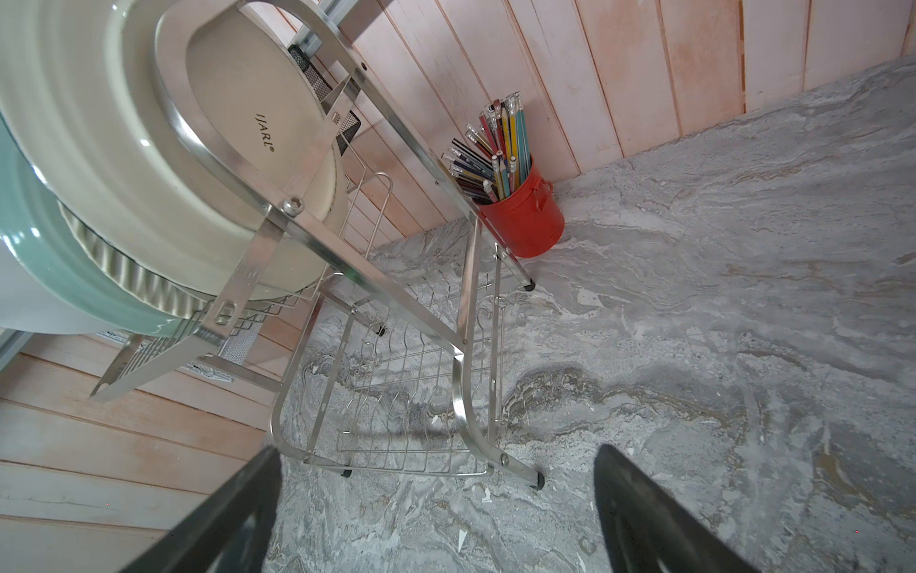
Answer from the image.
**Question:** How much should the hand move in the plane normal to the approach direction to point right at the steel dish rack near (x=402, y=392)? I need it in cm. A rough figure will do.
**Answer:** left: 5 cm, then down: 29 cm

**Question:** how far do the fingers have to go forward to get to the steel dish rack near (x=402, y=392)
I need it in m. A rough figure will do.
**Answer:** ~0.32 m

